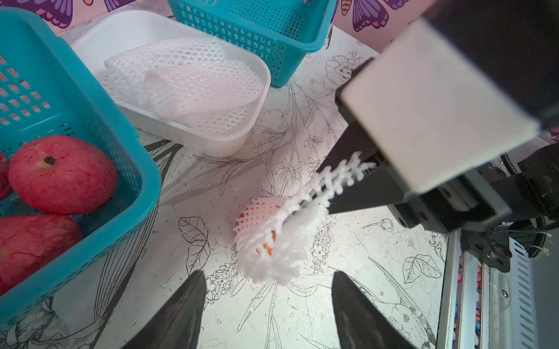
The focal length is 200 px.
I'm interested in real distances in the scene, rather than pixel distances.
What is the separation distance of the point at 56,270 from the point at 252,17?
0.512 metres

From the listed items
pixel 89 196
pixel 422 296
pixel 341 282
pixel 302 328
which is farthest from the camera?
pixel 422 296

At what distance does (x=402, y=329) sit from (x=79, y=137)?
475 mm

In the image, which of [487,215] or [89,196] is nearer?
[487,215]

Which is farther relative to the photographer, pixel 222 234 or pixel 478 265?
pixel 478 265

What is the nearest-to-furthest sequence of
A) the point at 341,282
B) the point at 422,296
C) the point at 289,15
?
the point at 341,282
the point at 422,296
the point at 289,15

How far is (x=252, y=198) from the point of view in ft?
0.901

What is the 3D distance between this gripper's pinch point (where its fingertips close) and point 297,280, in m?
0.169

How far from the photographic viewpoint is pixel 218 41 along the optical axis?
0.936 ft

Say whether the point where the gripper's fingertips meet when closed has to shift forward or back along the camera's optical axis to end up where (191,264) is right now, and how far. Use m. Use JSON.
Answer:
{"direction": "forward", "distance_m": 0.133}

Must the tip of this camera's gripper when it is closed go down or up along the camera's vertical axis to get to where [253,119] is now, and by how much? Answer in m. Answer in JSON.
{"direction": "up", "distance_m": 0.112}

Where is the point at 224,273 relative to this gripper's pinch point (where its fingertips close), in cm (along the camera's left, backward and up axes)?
(5.5, -13.5, -6.2)

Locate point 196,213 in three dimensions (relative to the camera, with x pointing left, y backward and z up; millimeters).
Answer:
(95, -252, -51)

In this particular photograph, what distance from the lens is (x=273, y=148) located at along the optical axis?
0.316 m

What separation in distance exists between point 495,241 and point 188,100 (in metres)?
0.481

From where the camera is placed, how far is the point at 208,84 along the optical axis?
0.732 feet

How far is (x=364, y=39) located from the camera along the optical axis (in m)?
0.539

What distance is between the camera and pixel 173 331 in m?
0.065

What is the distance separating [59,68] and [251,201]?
0.239m

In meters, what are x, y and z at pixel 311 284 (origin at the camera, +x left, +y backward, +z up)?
(-0.052, -0.244, -0.133)

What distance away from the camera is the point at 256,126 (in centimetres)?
32.7

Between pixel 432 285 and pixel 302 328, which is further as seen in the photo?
pixel 432 285

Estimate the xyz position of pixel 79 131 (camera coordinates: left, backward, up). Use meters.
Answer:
(0.254, -0.260, 0.049)

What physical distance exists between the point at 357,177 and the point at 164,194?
0.781 ft

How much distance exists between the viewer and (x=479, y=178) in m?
0.082

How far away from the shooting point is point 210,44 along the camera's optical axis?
277mm

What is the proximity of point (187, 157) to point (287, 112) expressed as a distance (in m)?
0.184
